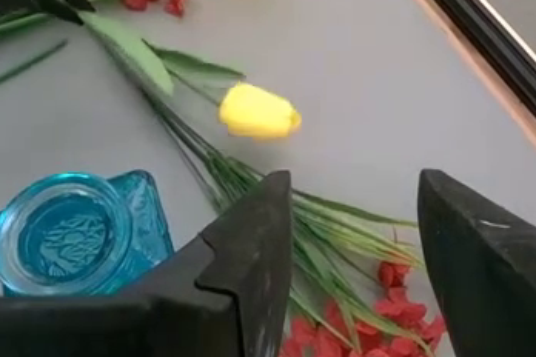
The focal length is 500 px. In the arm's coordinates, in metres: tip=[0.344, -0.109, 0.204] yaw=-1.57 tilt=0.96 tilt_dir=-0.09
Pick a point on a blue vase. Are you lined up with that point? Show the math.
Blue vase: at (79, 234)
Where the gripper would land, going straight down: (286, 351)
Error right in the image ≈ -0.084 m
Error up in the image ≈ 0.018 m
Image right, in the arm's axes = (cos(yaw), sin(yaw)) = (cos(-1.57), sin(-1.57)) = (0.001, -1.000)
Image up, in the arm's axes = (-sin(yaw), cos(yaw)) = (1.000, 0.001)
Move = error right × image right + error up × image up = -0.084 × (0.001, -1.000) + 0.018 × (1.000, 0.001) = (0.018, 0.084) m
New position = tip + move = (0.344, -0.109) + (0.018, 0.084) = (0.362, -0.025) m
Length of the move = √(0.018² + 0.084²) = 0.086 m
Lined up (within 0.02 m)? 0.086 ≥ 0.02, so no
